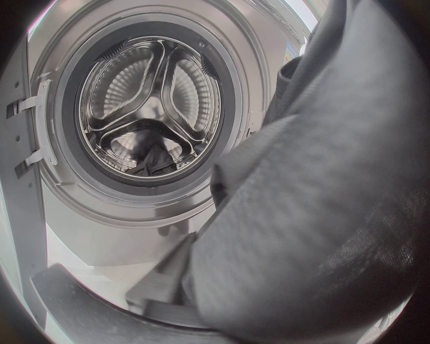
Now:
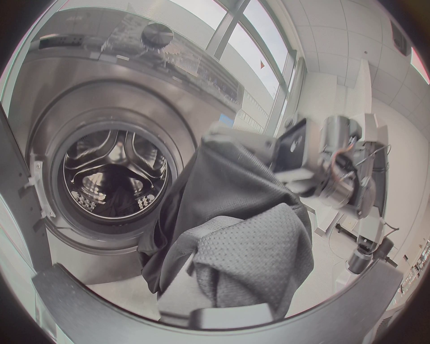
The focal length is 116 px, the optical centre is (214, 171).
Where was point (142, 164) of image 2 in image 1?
[181, 122]
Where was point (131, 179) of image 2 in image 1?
[168, 142]
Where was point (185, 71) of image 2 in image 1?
out of view
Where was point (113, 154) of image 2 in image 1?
[148, 109]
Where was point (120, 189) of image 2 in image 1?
[156, 147]
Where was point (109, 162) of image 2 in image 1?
[143, 117]
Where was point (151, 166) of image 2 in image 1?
[192, 126]
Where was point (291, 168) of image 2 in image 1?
out of view
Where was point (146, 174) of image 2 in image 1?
[185, 134]
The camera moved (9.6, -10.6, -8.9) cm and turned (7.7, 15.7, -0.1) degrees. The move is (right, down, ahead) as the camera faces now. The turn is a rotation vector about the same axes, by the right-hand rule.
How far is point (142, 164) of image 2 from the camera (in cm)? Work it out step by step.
Same point in image 1: (181, 122)
Lens distortion: too large to triangulate
Depth ≈ 49.5 cm
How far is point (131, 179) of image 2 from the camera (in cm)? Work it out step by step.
Same point in image 1: (168, 142)
Lens distortion: too large to triangulate
Depth ≈ 48.3 cm
